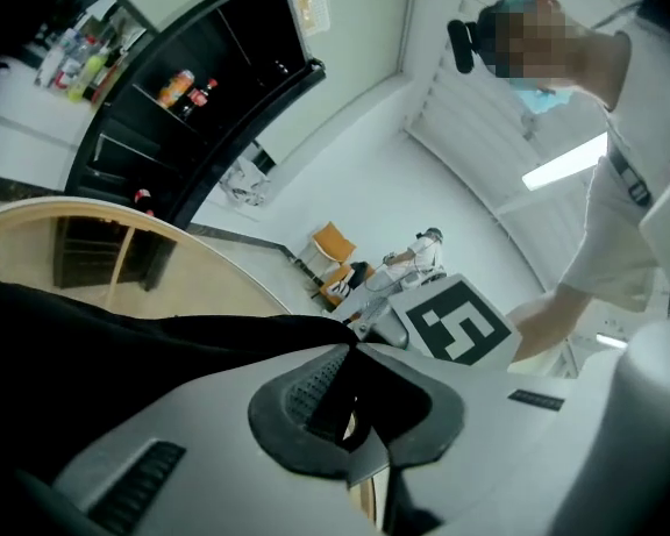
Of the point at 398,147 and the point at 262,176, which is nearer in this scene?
the point at 262,176

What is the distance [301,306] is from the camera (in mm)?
1615

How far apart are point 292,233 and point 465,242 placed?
8.539 ft

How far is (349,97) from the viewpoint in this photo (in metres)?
1.280

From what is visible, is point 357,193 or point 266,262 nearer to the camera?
point 266,262

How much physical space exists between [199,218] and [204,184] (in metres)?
0.737

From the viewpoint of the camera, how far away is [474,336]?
0.079 meters

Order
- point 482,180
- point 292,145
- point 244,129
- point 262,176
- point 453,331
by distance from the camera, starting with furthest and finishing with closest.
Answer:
point 482,180 → point 292,145 → point 262,176 → point 244,129 → point 453,331

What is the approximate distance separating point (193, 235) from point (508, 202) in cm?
366.4

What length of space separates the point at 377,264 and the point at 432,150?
203.6 cm

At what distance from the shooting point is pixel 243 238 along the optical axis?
5.298 feet

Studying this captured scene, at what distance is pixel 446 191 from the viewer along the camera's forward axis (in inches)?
89.12

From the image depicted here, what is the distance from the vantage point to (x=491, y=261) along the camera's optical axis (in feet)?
7.209

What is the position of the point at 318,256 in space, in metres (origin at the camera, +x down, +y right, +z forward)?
(-0.162, -0.238, 2.461)

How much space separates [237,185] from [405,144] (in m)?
2.611

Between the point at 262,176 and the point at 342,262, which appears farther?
the point at 342,262

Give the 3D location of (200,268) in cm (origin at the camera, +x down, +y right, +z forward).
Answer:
(0.4, -29.9, 34.6)

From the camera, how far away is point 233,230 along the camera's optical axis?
1.401 metres

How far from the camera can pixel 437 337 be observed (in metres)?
0.088

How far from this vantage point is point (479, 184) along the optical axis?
2093mm

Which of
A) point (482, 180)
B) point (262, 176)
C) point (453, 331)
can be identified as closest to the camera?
point (453, 331)

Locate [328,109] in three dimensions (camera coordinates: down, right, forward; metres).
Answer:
(-1.468, -0.090, 1.283)

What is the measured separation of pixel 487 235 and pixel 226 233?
11.371ft
